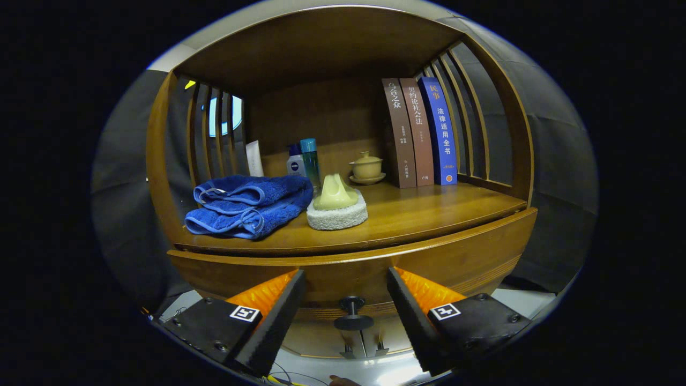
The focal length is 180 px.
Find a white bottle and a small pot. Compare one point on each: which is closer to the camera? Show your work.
White bottle: at (293, 164), depth ≈ 42.7 cm
Small pot: at (367, 165), depth ≈ 38.2 cm
Depths: 38.2 < 42.7
Answer: small pot
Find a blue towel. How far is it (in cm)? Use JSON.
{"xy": [251, 204], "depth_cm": 20.6}
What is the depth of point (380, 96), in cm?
32.5
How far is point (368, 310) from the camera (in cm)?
13.5
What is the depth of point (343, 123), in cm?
44.8
